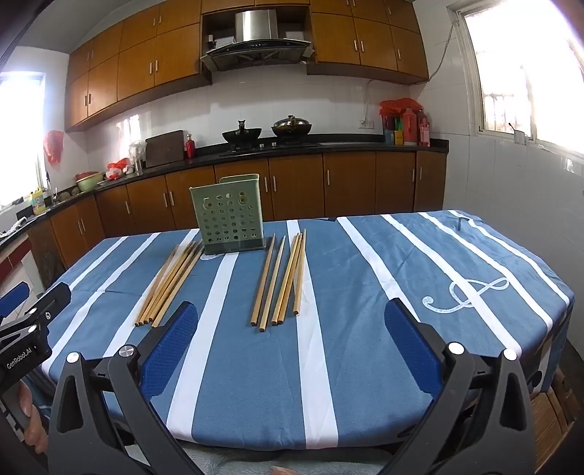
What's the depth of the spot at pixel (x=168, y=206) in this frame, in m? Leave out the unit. 1.499
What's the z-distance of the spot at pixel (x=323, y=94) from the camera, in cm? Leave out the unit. 180.8
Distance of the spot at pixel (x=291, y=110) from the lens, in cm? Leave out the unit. 184.4
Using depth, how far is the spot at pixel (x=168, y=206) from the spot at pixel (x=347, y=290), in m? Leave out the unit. 1.583
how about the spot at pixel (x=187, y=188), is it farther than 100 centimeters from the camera yep
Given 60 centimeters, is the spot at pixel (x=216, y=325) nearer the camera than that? yep
